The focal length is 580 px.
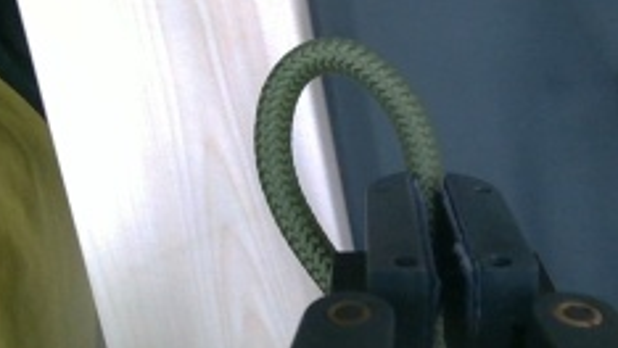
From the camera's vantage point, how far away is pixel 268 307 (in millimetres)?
280

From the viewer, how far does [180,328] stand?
28.5cm

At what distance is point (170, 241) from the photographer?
0.283 metres

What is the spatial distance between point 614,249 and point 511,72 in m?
0.099

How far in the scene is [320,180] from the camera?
0.897ft

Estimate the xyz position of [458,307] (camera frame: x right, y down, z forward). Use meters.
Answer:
(0.022, 0.020, 0.082)

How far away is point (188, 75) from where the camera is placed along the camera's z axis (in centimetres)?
27.7

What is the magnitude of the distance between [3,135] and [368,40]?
214 mm

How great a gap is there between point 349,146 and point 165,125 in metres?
0.087

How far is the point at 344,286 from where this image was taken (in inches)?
3.38

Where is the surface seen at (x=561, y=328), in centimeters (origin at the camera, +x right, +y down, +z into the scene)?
(3.1, 1.9, 6.6)

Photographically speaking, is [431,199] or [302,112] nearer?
[431,199]

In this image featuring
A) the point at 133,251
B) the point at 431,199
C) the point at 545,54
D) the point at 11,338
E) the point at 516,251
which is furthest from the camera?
the point at 11,338

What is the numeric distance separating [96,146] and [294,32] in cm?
10.7

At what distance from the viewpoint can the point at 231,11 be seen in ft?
0.896

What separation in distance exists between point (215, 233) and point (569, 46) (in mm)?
189

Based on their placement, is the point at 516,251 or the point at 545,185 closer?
the point at 516,251

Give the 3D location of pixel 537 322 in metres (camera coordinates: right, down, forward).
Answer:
(0.028, 0.019, 0.068)

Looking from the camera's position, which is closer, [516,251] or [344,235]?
[516,251]

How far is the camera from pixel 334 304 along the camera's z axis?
7.3cm

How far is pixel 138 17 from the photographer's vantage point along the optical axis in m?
0.278

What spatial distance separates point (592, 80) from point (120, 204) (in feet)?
0.758

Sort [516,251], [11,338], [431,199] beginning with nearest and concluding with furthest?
[516,251]
[431,199]
[11,338]
